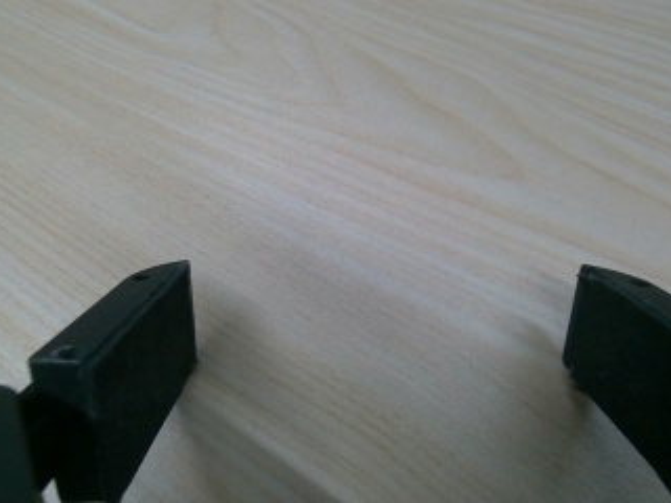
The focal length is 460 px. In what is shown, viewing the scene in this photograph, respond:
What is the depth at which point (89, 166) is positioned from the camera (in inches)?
5.00

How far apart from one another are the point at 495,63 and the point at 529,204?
56 mm

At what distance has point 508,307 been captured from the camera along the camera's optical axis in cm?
10.6

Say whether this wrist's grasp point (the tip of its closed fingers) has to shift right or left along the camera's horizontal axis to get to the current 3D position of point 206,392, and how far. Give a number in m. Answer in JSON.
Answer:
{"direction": "left", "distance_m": 0.036}

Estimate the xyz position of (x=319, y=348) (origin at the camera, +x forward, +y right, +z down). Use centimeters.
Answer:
(10.1, -0.3, 2.2)

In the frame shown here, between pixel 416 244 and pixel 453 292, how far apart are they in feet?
0.050

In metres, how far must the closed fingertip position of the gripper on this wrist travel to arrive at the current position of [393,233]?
0.013

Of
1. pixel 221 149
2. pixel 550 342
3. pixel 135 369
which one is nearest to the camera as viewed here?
pixel 135 369

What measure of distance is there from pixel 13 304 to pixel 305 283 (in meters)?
0.069

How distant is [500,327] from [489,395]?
0.051ft

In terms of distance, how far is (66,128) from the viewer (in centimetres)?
13.4

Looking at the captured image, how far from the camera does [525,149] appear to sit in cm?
12.9

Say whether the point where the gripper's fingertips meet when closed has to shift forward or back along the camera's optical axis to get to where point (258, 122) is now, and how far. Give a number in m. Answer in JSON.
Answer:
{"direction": "forward", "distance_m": 0.022}

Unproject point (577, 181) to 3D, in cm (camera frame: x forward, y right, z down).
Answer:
(12.4, 6.6, -1.9)

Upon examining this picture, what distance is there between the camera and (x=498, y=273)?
0.110 m

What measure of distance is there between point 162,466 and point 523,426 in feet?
0.240

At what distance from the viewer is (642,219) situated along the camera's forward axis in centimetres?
11.8

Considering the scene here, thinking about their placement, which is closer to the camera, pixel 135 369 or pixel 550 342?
pixel 135 369

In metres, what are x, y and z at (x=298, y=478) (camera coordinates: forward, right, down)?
(0.089, -0.007, 0.044)

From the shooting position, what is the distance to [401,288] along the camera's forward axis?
0.108 meters

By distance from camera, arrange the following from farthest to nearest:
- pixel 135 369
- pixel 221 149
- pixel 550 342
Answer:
1. pixel 221 149
2. pixel 550 342
3. pixel 135 369

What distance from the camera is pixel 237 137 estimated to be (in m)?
0.132

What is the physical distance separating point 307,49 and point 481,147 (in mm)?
67

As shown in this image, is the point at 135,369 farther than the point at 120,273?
No

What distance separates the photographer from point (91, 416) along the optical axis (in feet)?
0.186

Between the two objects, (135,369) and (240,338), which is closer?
(135,369)

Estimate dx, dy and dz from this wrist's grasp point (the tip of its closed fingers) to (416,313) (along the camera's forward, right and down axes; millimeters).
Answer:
(-7, 10, 8)
